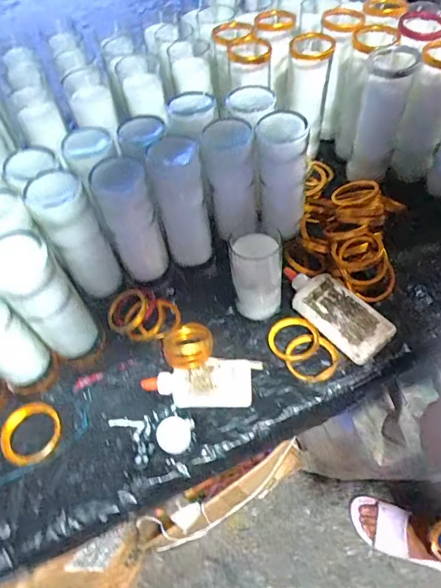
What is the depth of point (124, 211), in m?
0.54
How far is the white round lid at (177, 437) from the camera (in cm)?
51.2
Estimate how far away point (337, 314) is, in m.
0.57
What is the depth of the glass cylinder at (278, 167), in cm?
61.3
